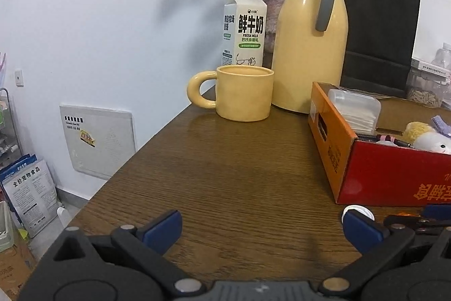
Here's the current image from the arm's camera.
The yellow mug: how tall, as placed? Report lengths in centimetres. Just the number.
7.7
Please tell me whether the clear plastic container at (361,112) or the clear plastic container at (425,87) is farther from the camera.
clear plastic container at (425,87)
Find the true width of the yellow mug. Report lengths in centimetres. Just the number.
13.9
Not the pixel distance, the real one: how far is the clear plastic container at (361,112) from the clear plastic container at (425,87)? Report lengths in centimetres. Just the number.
30.0
